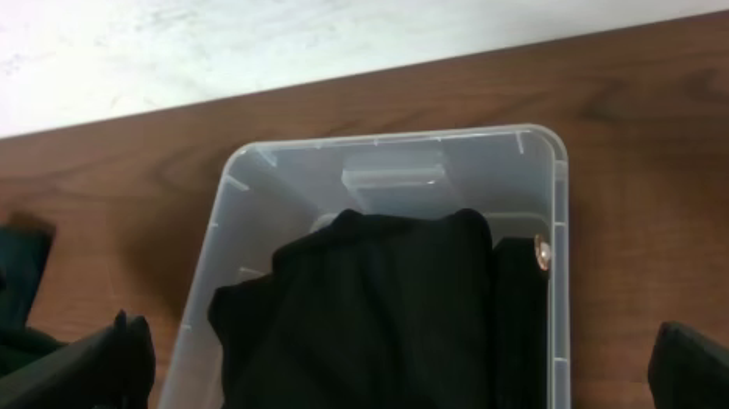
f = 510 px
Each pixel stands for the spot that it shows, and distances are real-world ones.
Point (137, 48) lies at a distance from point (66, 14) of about 3 inches.
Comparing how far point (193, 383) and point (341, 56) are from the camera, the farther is point (341, 56).
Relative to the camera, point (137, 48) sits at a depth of 23 inches.
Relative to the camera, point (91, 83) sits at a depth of 26 inches.
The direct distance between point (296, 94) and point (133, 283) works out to 12 inches.
